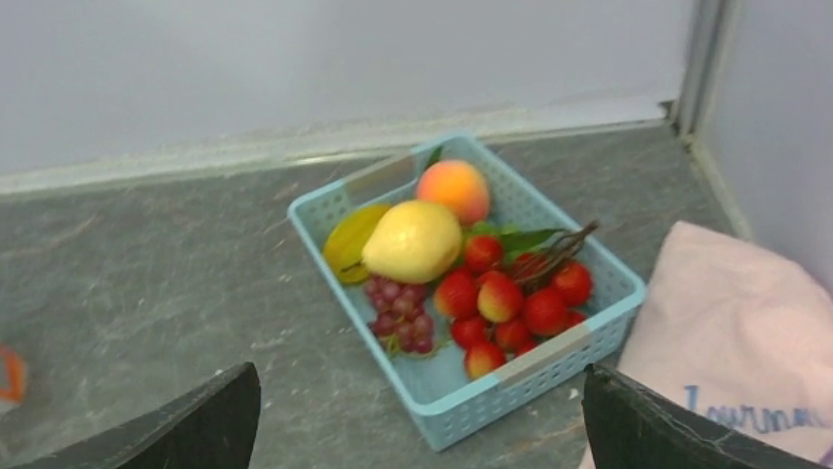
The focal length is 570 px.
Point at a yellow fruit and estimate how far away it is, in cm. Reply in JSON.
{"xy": [415, 245], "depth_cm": 49.8}
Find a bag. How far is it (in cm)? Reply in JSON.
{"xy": [740, 337], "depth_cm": 45.9}
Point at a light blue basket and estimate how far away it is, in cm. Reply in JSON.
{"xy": [450, 406], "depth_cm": 39.7}
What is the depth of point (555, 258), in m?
0.479
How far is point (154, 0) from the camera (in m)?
0.655
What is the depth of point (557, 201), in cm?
64.8
